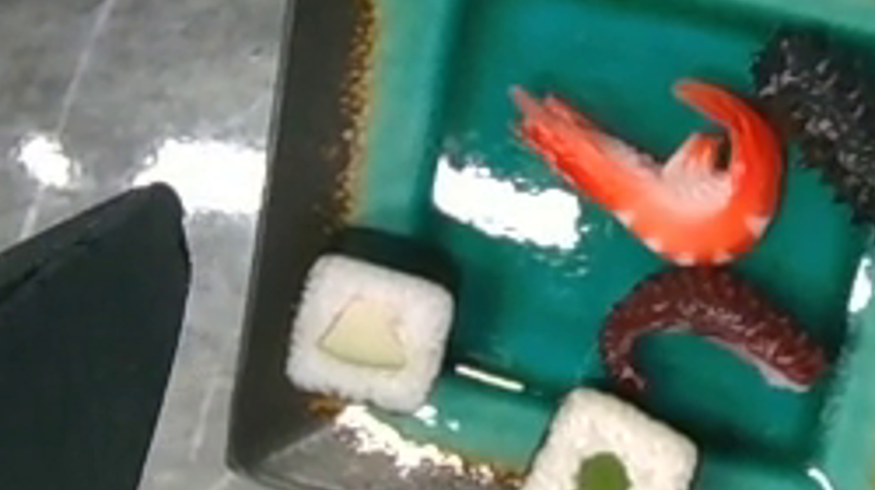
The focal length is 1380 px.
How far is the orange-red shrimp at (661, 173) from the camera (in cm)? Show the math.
Real span ≈ 5.8 cm
Edge pixels: (561, 173), (782, 173)
Apparent span = 782 − 561 = 221 px
Distance from the camera = focal length × real span / apparent span = 1380 × 5.8 / 221 = 36.2 cm
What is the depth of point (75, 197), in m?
0.426
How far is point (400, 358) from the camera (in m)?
0.370
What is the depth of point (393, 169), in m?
0.384
